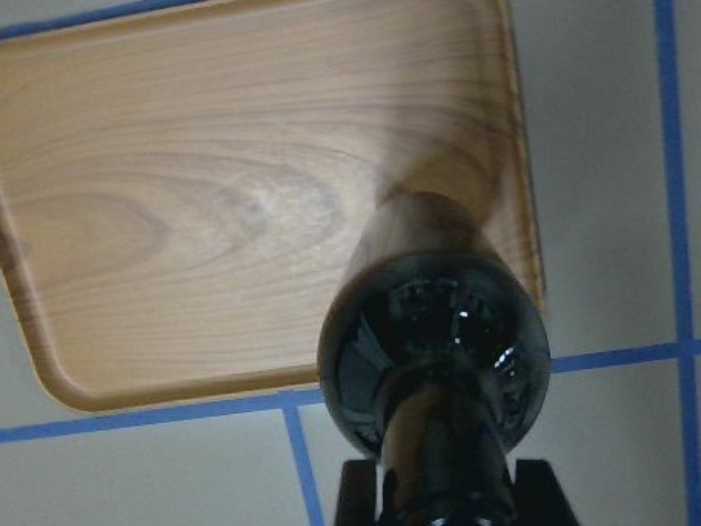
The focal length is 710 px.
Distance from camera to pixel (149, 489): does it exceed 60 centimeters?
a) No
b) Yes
a) No
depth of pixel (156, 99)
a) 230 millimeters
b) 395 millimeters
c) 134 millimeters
b) 395 millimeters
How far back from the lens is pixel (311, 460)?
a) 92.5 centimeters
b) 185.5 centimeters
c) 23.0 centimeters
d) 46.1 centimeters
d) 46.1 centimeters
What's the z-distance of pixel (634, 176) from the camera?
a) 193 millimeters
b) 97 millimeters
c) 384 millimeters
c) 384 millimeters
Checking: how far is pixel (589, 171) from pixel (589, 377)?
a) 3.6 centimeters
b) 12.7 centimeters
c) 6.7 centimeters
b) 12.7 centimeters
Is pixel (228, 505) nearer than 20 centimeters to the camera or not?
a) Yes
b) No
b) No
